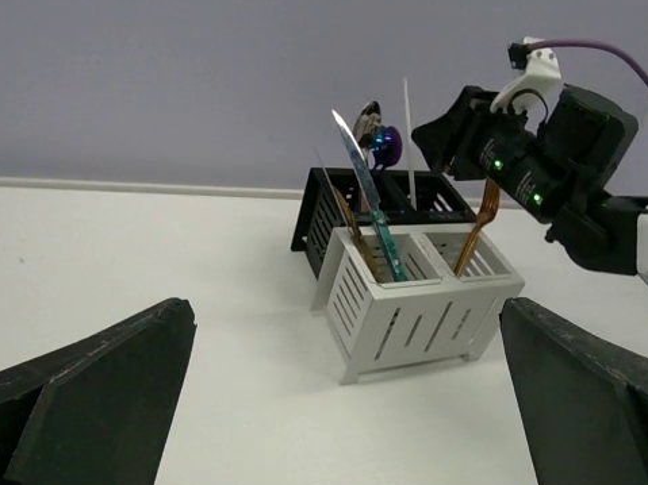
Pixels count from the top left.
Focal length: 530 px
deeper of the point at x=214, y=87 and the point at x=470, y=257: The point at x=214, y=87
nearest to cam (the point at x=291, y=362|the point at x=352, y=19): The point at x=291, y=362
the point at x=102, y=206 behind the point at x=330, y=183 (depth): 10.0 cm
